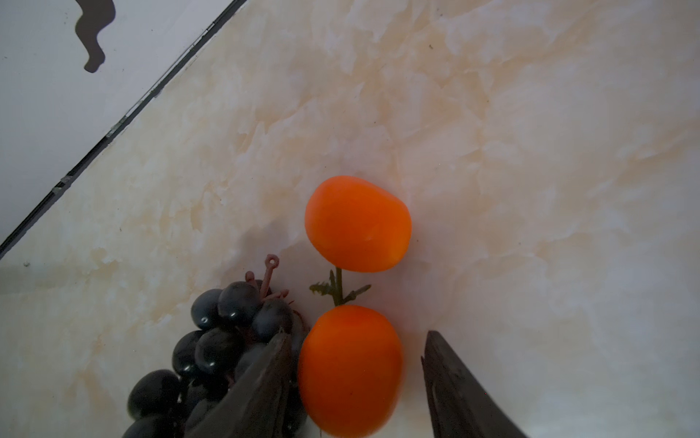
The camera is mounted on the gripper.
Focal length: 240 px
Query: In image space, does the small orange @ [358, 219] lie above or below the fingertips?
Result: above
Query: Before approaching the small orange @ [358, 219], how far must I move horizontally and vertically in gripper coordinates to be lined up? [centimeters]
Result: right 0.2 centimeters / up 4.8 centimeters
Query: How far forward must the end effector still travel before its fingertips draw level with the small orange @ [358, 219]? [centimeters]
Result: approx. 1.1 centimeters
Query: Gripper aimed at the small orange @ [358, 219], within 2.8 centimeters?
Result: no
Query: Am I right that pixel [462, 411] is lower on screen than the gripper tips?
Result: yes
